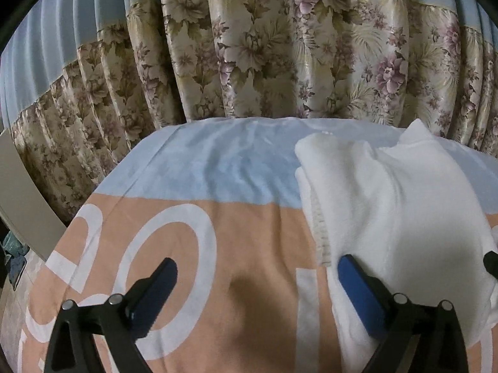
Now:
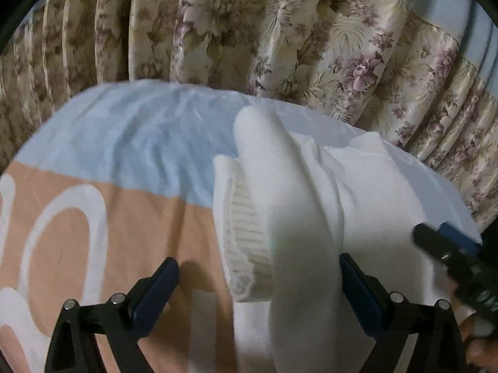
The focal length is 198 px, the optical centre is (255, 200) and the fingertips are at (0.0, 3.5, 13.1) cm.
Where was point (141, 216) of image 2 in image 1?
[244, 220]
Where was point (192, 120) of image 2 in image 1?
[264, 145]
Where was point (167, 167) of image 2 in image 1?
[256, 182]
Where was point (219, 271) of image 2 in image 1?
[316, 252]
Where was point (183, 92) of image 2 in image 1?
[248, 124]
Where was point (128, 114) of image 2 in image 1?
[205, 147]
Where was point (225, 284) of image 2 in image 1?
[322, 262]
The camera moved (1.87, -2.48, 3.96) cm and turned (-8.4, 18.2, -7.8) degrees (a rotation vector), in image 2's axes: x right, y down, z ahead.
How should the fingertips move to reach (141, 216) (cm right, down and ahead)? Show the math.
Match in image 1: (244, 220)
Lens distortion: too large to triangulate
Depth by eye ≈ 13.1 cm
Right of the camera ≈ -8.6 cm
Down from the camera ≈ 1.2 cm
Offset = (right, down, depth) - fingertips = (-8.6, 1.2, 13.1) - (0.0, 3.5, 13.1) = (-8.6, -2.3, 0.0) cm
Between the fingers? no
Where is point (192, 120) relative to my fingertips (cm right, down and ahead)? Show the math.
Match in image 1: (264, 145)
Lens distortion: too large to triangulate
Depth by eye ≈ 22.0 cm
Right of the camera ≈ -7.7 cm
Down from the camera ≈ -9.9 cm
Offset = (right, down, depth) - fingertips = (-7.7, -9.9, 22.0) - (0.0, 3.5, 13.1) = (-7.7, -13.4, 8.9) cm
Between the fingers? no
